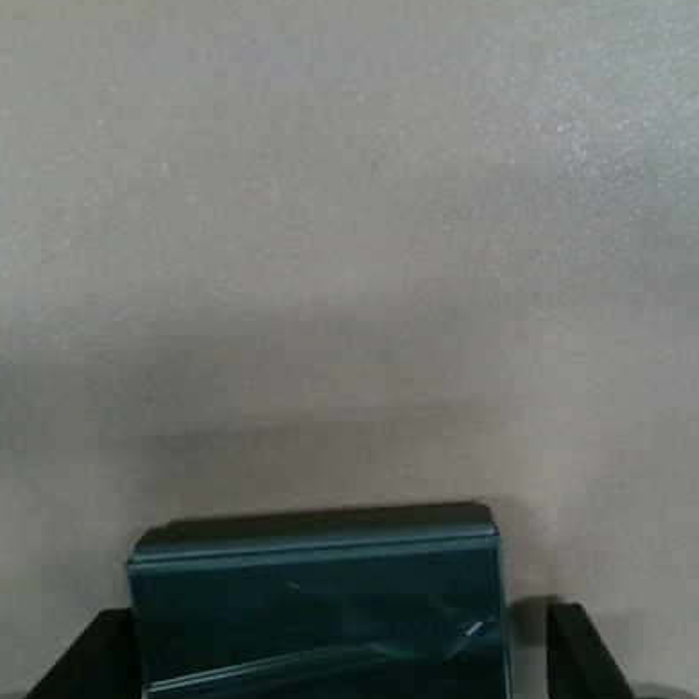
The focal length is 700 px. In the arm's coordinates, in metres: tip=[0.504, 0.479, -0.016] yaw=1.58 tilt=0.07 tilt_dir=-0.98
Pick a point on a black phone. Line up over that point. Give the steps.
Black phone: pixel (318, 653)
Where the gripper would land: (344, 619)
Offset right in the image ≈ 0.000 m
Offset up in the image ≈ 0.013 m, ignoring height (the point only appears below the landing spot because of the viewpoint)
Image right, in the arm's axes = (cos(yaw), sin(yaw)) = (cos(1.58), sin(1.58)) = (-0.009, 1.000)
Image up, in the arm's axes = (-sin(yaw), cos(yaw)) = (-1.000, -0.009)
Move = offset right × image right + offset up × image up = 0.000 × (-0.009, 1.000) + 0.013 × (-1.000, -0.009) = (-0.013, 0.000) m
Target = tip + move = (0.504, 0.479) + (-0.013, 0.000) = (0.491, 0.479) m
Distance to move = √((-0.013)² + 0.000²) = 0.013 m
Lined up before moving (within 0.02 m)? 0.013 < 0.02, so yes
